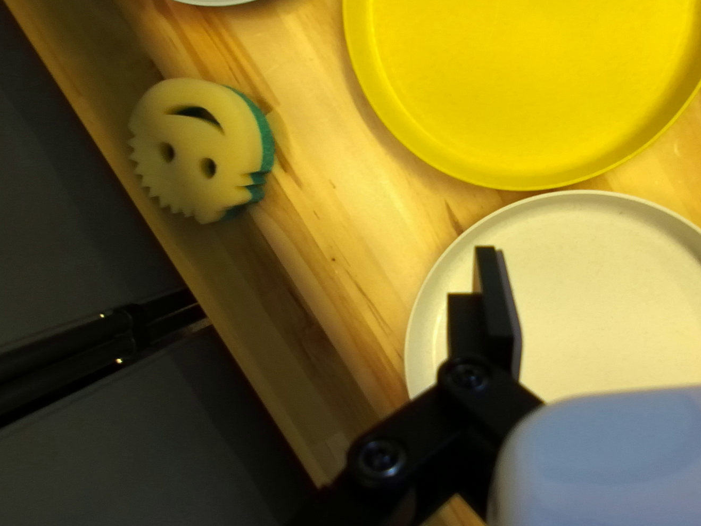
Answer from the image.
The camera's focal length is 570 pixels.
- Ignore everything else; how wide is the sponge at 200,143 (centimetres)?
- 10.4 centimetres.
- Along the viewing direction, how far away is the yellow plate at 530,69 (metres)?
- 0.394 metres.
